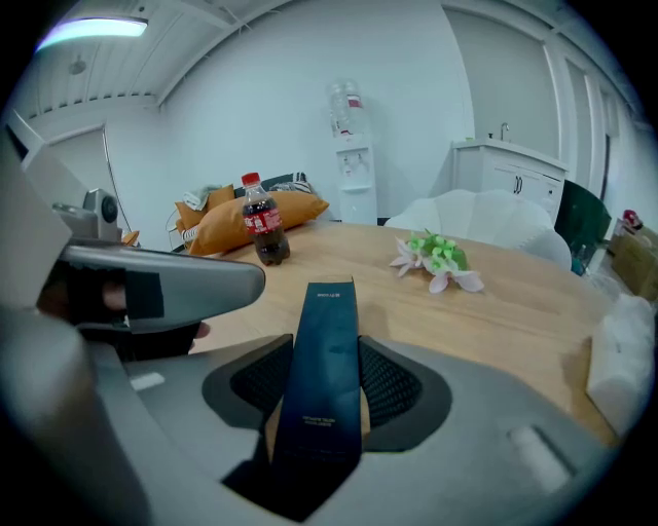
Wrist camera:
Point (328, 297) or point (370, 403), which one's closer?
point (370, 403)
Please verify whether the lens is less than 0.09 m from point (346, 283).
no
Determine whether the box at (323, 390) is positioned farther from the camera than point (270, 173).
no
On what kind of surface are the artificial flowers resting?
They are resting on a light wooden tabletop.
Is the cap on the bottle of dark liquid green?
No, the cap is red.
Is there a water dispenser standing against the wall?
Yes, there is.
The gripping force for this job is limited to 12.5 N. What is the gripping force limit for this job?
The gripping force limit is 12.5 N.
